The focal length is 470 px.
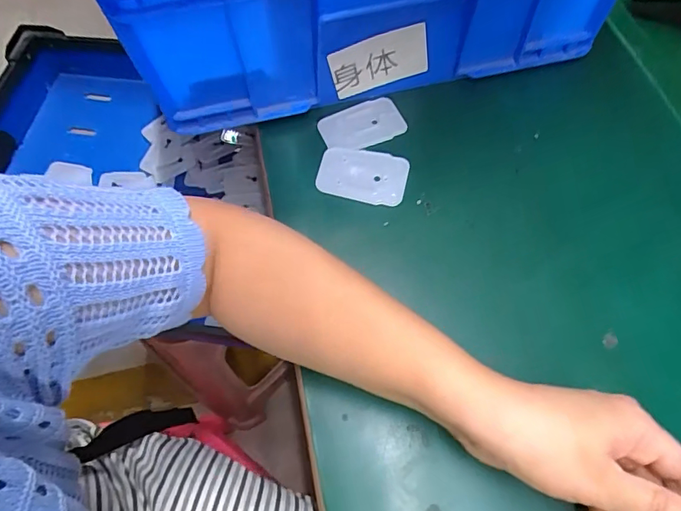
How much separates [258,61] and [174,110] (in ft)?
0.26

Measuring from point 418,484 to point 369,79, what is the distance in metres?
0.31

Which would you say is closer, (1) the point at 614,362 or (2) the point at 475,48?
(1) the point at 614,362

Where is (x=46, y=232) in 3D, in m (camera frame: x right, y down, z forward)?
(-0.123, -0.010, 0.200)

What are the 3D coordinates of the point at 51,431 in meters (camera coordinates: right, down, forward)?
(-0.136, 0.083, 0.224)

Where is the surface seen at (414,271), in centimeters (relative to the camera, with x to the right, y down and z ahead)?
(5.5, 1.2, 34.9)

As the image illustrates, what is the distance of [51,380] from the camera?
229 millimetres

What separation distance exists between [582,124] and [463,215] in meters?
0.14

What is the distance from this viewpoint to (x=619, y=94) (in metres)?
0.40

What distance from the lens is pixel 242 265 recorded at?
0.917ft

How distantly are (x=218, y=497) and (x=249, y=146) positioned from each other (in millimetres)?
506

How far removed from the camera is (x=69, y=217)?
21.0 centimetres

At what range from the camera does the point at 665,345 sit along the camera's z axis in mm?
302

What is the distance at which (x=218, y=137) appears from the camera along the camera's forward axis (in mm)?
734

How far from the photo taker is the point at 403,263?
0.35m

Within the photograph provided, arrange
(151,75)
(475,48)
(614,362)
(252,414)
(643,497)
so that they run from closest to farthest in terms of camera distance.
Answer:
(643,497)
(614,362)
(151,75)
(475,48)
(252,414)

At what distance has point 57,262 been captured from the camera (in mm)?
198

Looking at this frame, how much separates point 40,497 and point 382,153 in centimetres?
30.2

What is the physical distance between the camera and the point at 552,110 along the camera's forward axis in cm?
39.5

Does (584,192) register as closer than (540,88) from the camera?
Yes

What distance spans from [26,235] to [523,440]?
0.23 metres

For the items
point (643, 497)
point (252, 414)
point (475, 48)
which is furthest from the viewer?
point (252, 414)
